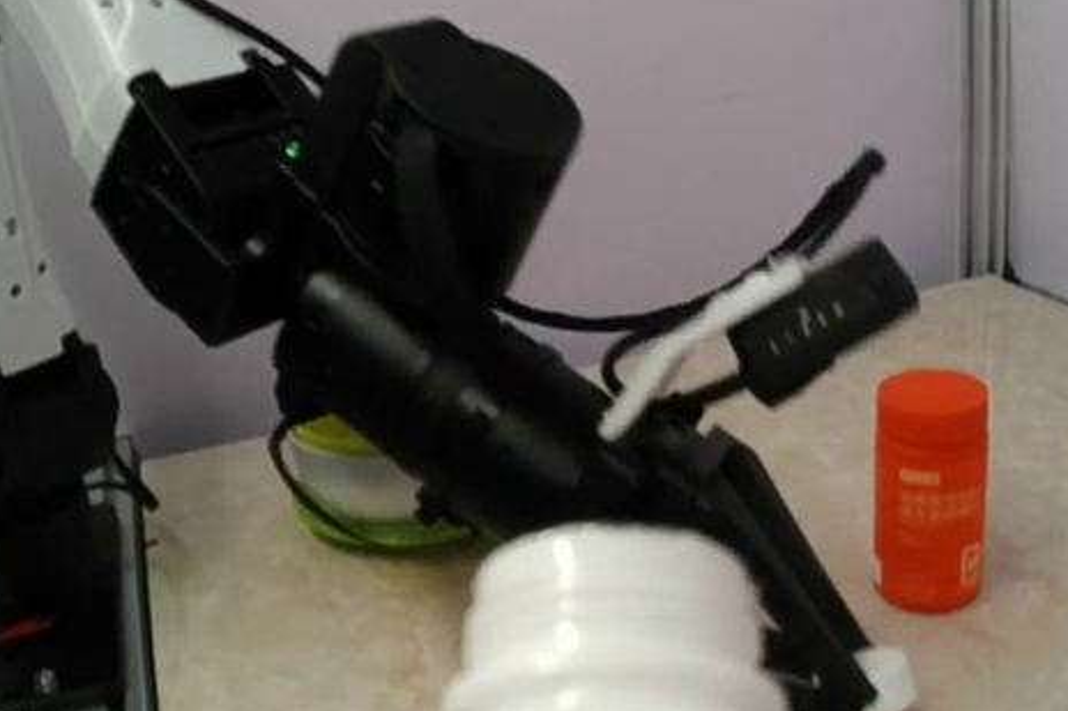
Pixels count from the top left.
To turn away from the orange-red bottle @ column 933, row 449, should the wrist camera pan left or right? left
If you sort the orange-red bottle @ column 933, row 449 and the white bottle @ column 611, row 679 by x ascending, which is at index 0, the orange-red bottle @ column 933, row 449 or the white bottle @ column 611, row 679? the white bottle
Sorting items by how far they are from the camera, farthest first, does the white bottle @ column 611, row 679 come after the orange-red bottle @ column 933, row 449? yes
